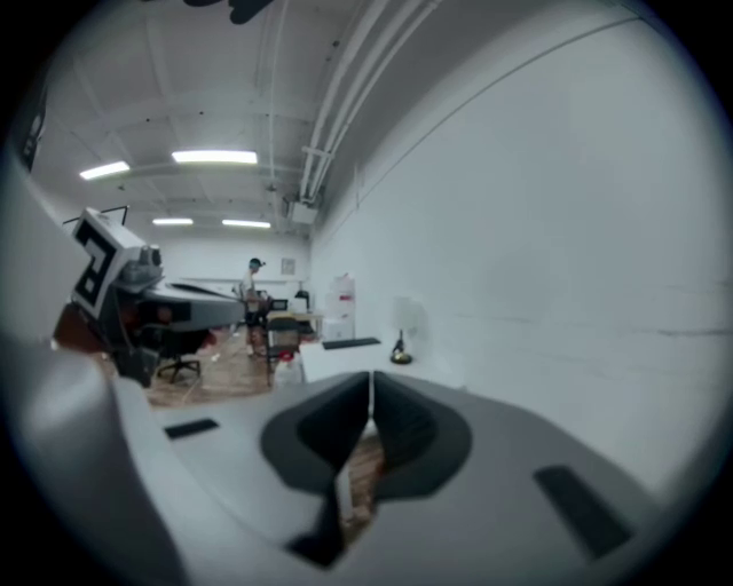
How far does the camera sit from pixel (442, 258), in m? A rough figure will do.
0.80
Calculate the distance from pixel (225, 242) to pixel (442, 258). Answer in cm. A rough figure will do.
669
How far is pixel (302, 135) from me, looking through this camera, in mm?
2178
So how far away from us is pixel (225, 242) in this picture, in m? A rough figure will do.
4.66
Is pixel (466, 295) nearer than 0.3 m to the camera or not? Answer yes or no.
No
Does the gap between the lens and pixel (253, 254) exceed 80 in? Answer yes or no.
Yes
